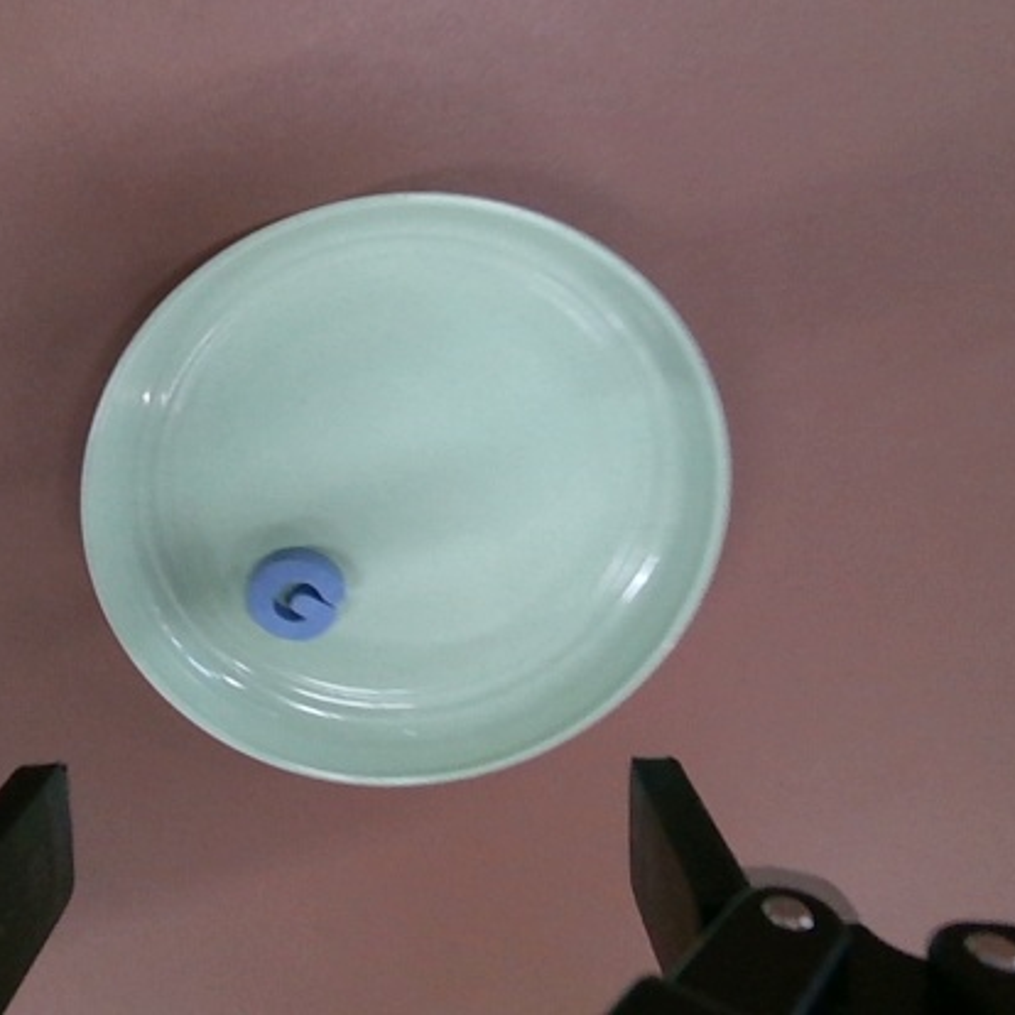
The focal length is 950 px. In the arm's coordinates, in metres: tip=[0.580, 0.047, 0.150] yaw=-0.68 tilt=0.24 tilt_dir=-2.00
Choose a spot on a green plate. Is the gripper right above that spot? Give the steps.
Green plate: at (432, 403)
Going straight down, the gripper lands at: (343, 457)
Offset right in the picture ≈ 0.029 m
Offset up in the picture ≈ 0.017 m
Picture right, in the arm's axes = (cos(yaw), sin(yaw)) = (cos(-0.68), sin(-0.68)) = (0.778, -0.629)
Picture up, in the arm's axes = (-sin(yaw), cos(yaw)) = (0.629, 0.778)
Move = offset right * picture right + offset up * picture up = 0.029 * (0.778, -0.629) + 0.017 * (0.629, 0.778) = (0.033, -0.005) m
Goal = tip + move = (0.580, 0.047) + (0.033, -0.005) = (0.613, 0.042) m
Length of the move = sqrt(0.033^2 + (-0.005)^2) = 0.033 m
Lined up (within 0.02 m)? 0.033 >= 0.02, so no
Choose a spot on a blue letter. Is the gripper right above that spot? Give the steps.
Blue letter: at (295, 592)
Going straight down, the gripper lands at: (343, 457)
Offset right in the picture ≈ -0.018 m
Offset up in the picture ≈ -0.045 m
Picture right, in the arm's axes = (cos(yaw), sin(yaw)) = (cos(-0.68), sin(-0.68)) = (0.778, -0.629)
Picture up, in the arm's axes = (-sin(yaw), cos(yaw)) = (0.629, 0.778)
Move = offset right * picture right + offset up * picture up = -0.018 * (0.778, -0.629) + (-0.045) * (0.629, 0.778) = (-0.042, -0.024) m
Goal = tip + move = (0.580, 0.047) + (-0.042, -0.024) = (0.538, 0.023) m
Length of the move = sqrt((-0.042)^2 + (-0.024)^2) = 0.048 m
Lined up (within 0.02 m)? 0.048 >= 0.02, so no
